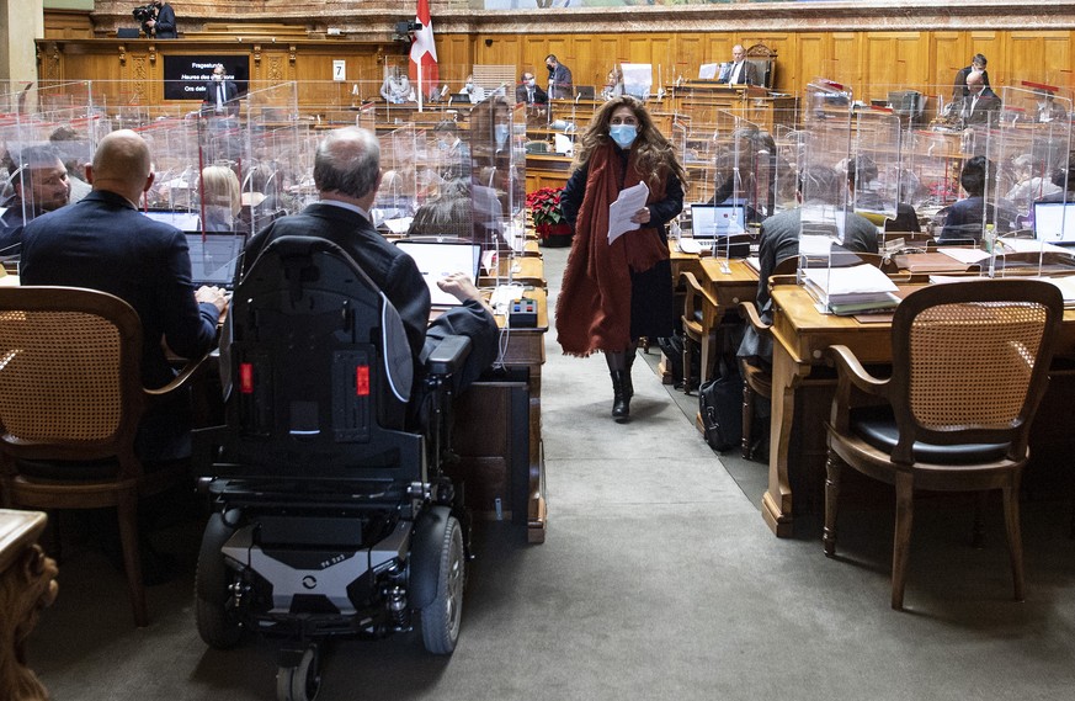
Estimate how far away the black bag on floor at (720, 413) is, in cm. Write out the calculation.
Opposite edges: (724, 364), (723, 453)
Actual span ~ 38.2 cm
Span in pixels = sqrt((724 - 723)**2 + (453 - 364)**2) = 89 px
Focal length ~ 1200 px
Distance = focal length * actual span / span in pixels = 1200 * 38.2 / 89 = 515.1 cm
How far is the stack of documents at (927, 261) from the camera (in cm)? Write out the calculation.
Opposite edges: (897, 266), (968, 265)
Actual span ~ 30.3 cm
Span in pixels = sqrt((968 - 897)**2 + (266 - 265)**2) = 71 px
Distance = focal length * actual span / span in pixels = 1200 * 30.3 / 71 = 512.1 cm
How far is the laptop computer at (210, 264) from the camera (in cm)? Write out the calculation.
Opposite edges: (185, 237), (245, 237)
Actual span ~ 22.7 cm
Span in pixels = 245 - 185 = 60 px
Distance = focal length * actual span / span in pixels = 1200 * 22.7 / 60 = 454.0 cm
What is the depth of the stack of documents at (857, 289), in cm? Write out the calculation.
Opposite edges: (810, 293), (896, 286)
Actual span ~ 28.6 cm
Span in pixels = sqrt((896 - 810)**2 + (293 - 286)**2) = 86 px
Distance = focal length * actual span / span in pixels = 1200 * 28.6 / 86 = 399.1 cm
